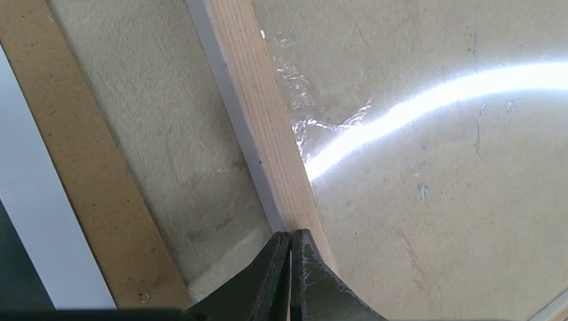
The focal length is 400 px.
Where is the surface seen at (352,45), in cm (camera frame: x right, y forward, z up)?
(2.8, 16.6, 4.7)

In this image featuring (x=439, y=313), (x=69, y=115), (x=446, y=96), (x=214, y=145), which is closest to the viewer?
(x=69, y=115)

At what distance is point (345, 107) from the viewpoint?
6.67 inches

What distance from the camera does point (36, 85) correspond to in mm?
123

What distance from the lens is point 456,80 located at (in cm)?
19.1

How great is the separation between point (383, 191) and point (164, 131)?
0.10 m

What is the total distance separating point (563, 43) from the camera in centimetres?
21.8

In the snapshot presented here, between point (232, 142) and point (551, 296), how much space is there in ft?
0.83

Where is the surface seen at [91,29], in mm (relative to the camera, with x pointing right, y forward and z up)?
(-59, 128, 40)

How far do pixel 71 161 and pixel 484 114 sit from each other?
187mm

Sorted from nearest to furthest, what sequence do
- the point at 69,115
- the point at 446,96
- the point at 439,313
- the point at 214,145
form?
the point at 69,115 → the point at 214,145 → the point at 446,96 → the point at 439,313

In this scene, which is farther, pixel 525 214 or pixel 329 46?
pixel 525 214

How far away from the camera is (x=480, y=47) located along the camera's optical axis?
193mm

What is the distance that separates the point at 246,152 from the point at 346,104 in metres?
0.05

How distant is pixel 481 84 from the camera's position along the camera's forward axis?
198 millimetres

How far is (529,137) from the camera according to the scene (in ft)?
0.73

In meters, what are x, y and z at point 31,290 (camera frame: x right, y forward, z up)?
(-0.080, 0.132, -0.041)

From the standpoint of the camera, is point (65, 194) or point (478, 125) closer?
point (65, 194)

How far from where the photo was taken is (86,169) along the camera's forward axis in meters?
0.13

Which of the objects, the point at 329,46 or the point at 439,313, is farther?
the point at 439,313

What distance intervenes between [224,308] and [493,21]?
0.626 feet

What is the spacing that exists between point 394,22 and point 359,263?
110 mm

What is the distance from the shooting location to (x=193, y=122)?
0.478 feet
